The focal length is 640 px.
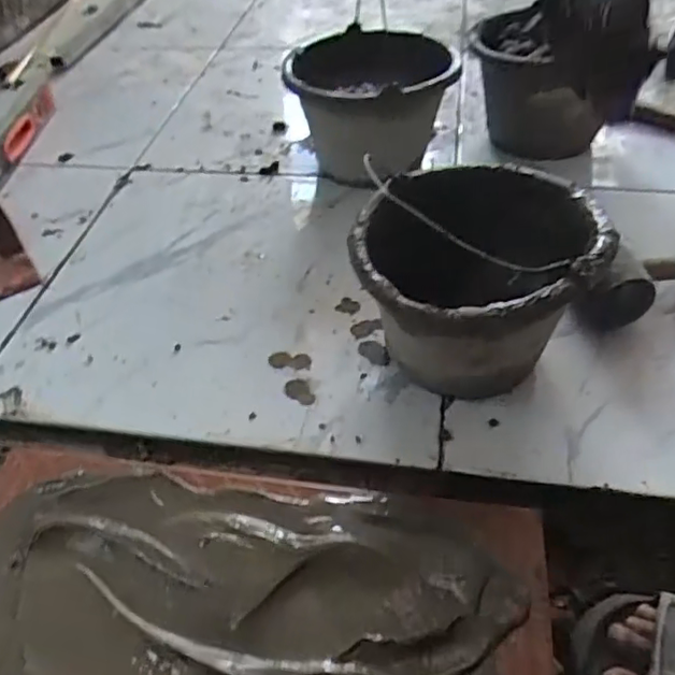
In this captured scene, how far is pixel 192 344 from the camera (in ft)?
2.368

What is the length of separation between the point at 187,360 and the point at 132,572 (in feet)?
0.830

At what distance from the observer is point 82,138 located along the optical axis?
1112 mm

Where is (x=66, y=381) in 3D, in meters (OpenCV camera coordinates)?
(-0.296, 0.047, 0.687)

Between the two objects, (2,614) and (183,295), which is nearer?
(2,614)

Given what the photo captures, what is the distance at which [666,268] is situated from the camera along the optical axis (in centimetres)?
74.0

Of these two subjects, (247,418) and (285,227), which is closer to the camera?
(247,418)

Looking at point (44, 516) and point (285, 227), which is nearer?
point (44, 516)

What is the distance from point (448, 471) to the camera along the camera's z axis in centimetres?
59.4

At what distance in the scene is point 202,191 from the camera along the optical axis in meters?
0.957

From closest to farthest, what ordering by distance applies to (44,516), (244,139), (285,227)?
(44,516), (285,227), (244,139)

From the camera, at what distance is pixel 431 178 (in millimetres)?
659

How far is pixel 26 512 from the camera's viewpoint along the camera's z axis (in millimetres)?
550

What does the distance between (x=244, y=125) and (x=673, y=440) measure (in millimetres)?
825

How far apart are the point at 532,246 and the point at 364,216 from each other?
0.592 ft

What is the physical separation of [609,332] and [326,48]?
0.624 meters

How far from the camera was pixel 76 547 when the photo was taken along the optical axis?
1.738ft

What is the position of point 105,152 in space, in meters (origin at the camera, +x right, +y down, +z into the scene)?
(-0.394, -0.315, 1.084)

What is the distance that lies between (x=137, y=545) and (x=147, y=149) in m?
0.718

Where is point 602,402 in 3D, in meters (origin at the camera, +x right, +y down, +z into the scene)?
(0.261, 0.064, 0.647)

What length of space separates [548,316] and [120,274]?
0.529 meters

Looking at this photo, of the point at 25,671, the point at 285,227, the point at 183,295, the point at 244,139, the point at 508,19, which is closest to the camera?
the point at 25,671

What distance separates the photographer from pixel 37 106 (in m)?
1.106
